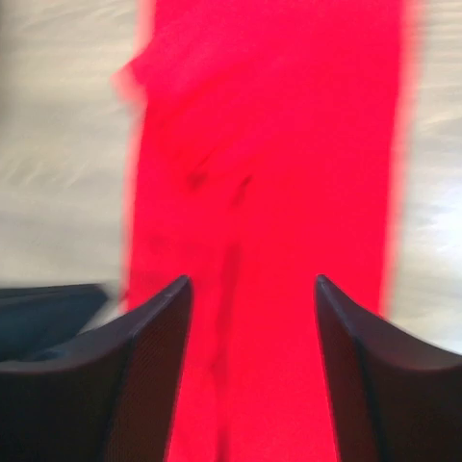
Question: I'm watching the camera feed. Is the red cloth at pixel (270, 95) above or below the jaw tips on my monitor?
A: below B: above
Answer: B: above

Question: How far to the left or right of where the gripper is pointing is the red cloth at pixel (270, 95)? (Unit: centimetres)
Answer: Right 1.2 cm

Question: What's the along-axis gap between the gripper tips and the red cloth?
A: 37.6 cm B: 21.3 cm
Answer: B: 21.3 cm

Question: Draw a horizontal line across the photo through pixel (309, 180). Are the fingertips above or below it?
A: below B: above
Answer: A: below

